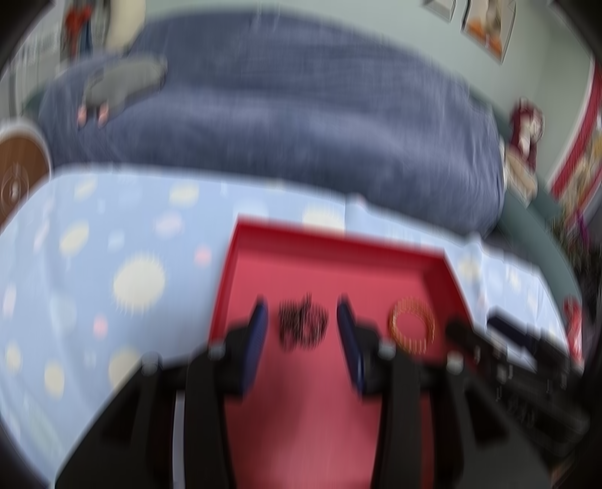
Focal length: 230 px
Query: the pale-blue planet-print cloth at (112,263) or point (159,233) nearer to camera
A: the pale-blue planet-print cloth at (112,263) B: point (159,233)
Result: A: the pale-blue planet-print cloth at (112,263)
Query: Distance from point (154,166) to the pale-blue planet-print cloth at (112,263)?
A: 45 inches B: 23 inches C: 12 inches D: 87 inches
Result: B: 23 inches
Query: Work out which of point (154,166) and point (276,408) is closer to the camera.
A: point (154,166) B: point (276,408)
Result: B: point (276,408)
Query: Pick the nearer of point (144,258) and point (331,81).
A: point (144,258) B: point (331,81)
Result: A: point (144,258)
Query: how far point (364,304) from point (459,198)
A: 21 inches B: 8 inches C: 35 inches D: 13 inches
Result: C: 35 inches
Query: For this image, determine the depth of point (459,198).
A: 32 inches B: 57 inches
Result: A: 32 inches
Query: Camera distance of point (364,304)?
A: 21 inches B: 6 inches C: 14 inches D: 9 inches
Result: D: 9 inches
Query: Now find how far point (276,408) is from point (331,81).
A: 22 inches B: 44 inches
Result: B: 44 inches
